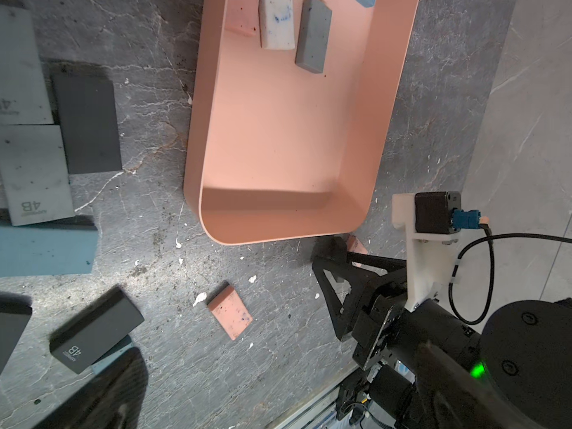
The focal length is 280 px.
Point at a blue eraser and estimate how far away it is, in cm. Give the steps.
Position in the image: (36, 249)
Endpoints: (38, 274), (40, 223)
Size in the image = sqrt((40 - 38)^2 + (274 - 223)^2) = 51 px
Actual size: about 2.5 cm
Distance = focal length * actual size / size in the image = 280 * 2.5 / 51 = 13.7 cm
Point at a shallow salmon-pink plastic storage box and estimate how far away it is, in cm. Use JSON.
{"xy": [289, 129], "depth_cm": 23.5}
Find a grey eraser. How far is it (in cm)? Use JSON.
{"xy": [317, 15], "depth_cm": 21.2}
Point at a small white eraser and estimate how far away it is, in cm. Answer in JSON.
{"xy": [276, 1], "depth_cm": 19.0}
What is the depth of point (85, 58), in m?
0.140
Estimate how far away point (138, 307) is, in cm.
19.1
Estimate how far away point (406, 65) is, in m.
0.334
